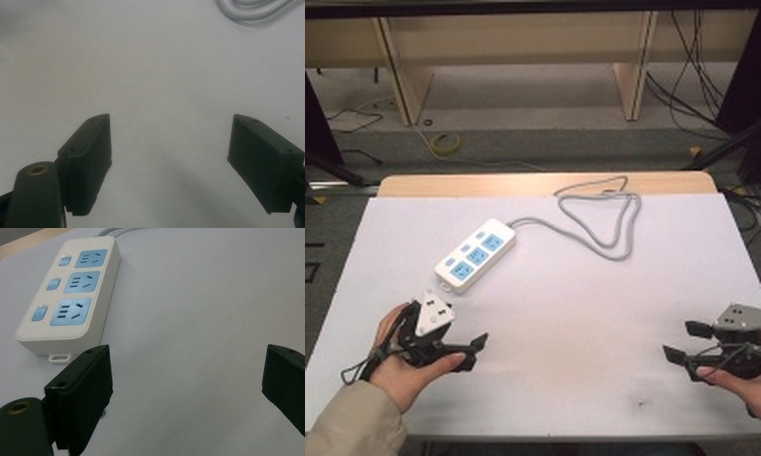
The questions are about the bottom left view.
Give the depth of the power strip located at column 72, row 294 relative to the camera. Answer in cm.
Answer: ~21.8 centimeters
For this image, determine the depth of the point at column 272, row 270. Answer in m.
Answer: ~0.241 meters
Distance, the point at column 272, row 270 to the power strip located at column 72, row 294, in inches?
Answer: ~9.2 inches
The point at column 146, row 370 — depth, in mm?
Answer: ~190 millimeters
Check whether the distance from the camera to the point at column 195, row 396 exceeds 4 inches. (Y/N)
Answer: Y
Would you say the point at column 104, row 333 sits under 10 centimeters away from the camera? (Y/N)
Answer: N
